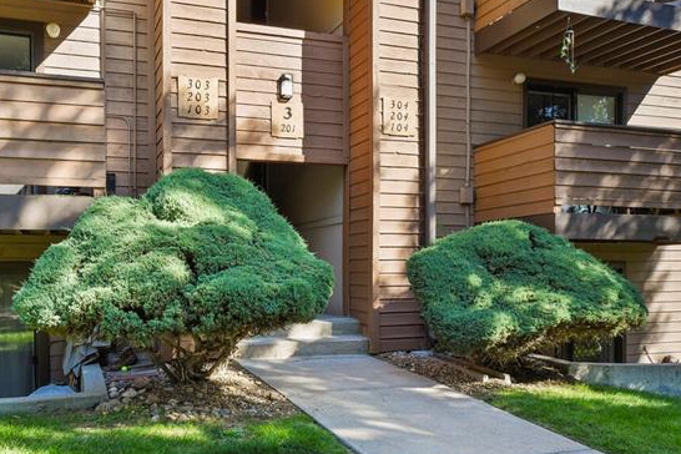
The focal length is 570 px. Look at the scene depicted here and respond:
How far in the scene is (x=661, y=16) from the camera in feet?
26.9

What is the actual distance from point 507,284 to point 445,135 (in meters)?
3.06

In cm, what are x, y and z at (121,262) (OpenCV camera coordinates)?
(-176, 29, 433)

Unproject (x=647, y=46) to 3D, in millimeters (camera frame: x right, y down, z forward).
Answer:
(4278, -2549, 9055)

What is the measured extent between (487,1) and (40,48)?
609cm

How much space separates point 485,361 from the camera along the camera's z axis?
6418 mm

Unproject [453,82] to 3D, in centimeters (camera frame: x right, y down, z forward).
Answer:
(153, -204, 859)

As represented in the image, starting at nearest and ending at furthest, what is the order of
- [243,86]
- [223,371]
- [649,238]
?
[223,371]
[243,86]
[649,238]

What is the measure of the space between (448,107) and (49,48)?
5.40 metres

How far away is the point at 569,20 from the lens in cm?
790

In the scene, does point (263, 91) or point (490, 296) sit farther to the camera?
point (263, 91)

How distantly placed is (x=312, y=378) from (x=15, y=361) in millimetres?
3669

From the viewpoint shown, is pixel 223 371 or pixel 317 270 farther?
pixel 223 371

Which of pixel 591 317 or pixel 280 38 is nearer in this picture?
pixel 591 317

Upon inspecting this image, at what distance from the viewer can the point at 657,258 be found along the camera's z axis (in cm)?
1035

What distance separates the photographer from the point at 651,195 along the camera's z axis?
856cm

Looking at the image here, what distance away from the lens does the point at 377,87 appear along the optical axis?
7.54m

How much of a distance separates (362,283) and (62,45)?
473 centimetres

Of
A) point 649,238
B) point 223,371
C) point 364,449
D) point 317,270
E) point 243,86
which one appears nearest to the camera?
point 364,449

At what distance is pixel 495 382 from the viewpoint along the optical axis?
6042mm

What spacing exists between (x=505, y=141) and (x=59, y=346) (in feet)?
21.3

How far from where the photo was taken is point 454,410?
16.1ft

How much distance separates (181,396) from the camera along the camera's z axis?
483 cm
